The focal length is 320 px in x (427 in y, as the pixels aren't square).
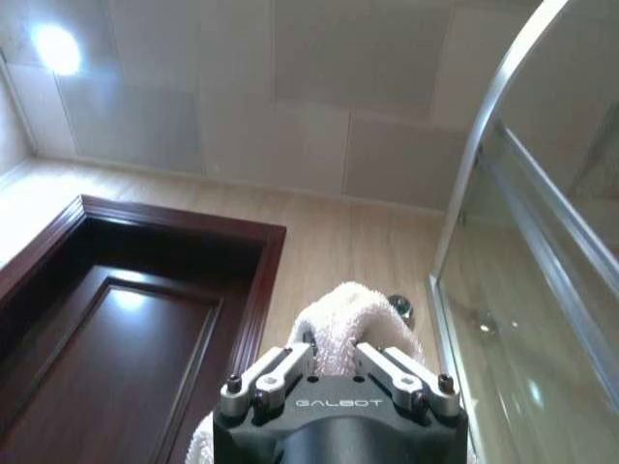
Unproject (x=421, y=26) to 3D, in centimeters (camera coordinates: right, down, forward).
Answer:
(38.7, -55.4, 108.7)

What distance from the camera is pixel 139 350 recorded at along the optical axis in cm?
101.9

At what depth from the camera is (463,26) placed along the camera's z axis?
107.1 centimetres

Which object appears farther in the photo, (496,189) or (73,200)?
(73,200)

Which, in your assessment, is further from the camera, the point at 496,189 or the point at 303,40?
the point at 303,40

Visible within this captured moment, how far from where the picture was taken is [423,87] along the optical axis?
1.178 m

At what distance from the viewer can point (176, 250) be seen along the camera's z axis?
1250 millimetres

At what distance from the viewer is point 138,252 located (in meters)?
1.271

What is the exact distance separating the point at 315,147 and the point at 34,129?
4.391ft

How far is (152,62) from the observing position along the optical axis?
126.5 centimetres

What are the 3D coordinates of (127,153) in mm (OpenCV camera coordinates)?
(-863, -300, 1471)

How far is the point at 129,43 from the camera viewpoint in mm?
1242

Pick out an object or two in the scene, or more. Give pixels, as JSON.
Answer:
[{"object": "white terry towel", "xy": [350, 314]}, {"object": "curved glass shower wall", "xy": [541, 290]}]

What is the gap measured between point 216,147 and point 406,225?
2.885 feet

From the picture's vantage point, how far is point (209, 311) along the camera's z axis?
1.136 m

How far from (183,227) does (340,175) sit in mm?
673

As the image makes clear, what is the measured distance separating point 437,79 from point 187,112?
102.0 centimetres
